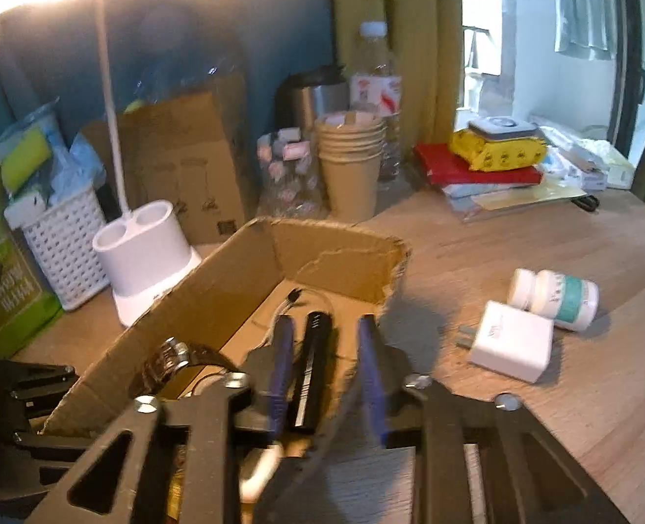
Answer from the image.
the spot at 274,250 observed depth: 261 mm
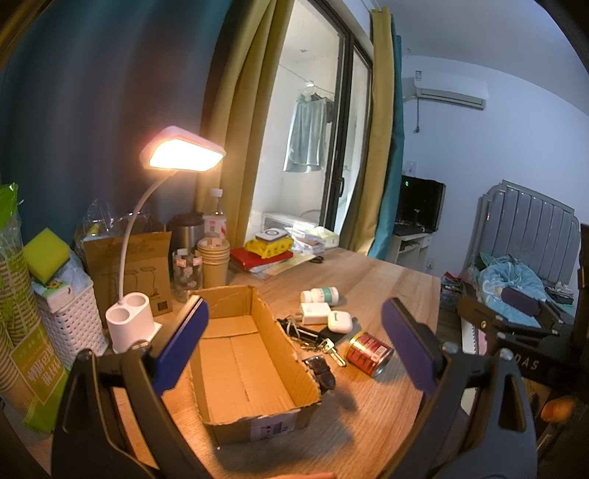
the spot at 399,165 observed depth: 1212 mm
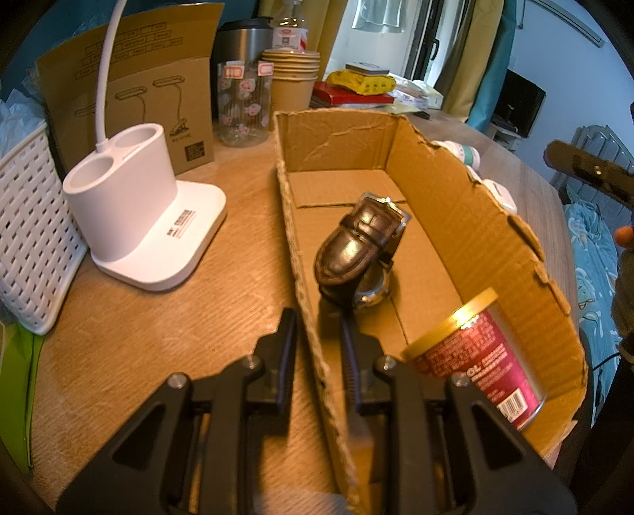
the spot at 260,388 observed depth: 70 mm
